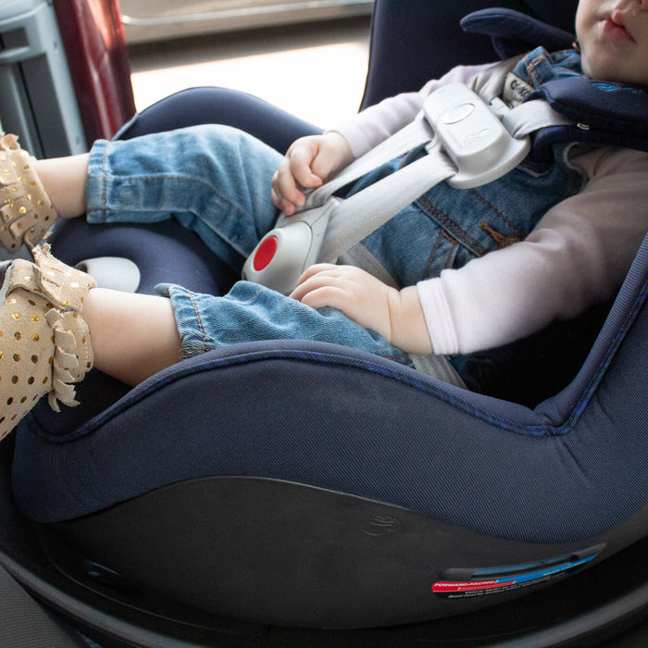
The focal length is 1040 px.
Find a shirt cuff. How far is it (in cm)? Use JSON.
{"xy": [438, 317], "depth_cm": 79.8}
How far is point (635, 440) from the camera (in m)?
0.71
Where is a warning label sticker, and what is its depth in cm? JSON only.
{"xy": [504, 581], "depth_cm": 77.5}
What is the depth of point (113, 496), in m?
0.72
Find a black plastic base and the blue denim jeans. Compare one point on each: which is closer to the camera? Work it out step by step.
Black plastic base: at (302, 556), depth: about 74.3 cm
Blue denim jeans: at (246, 214), depth: about 96.1 cm
Depths: 74.3 < 96.1
Answer: black plastic base
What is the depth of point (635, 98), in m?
0.81
